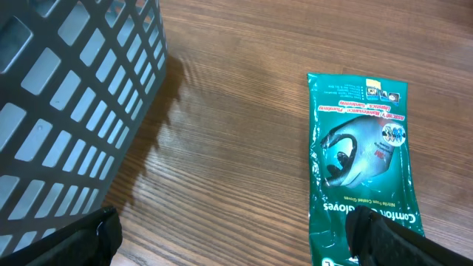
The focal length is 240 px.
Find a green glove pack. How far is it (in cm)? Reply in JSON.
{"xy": [358, 148], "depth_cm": 30.4}
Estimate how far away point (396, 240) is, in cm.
7.0
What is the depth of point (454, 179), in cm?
31.0
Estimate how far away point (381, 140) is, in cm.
30.7
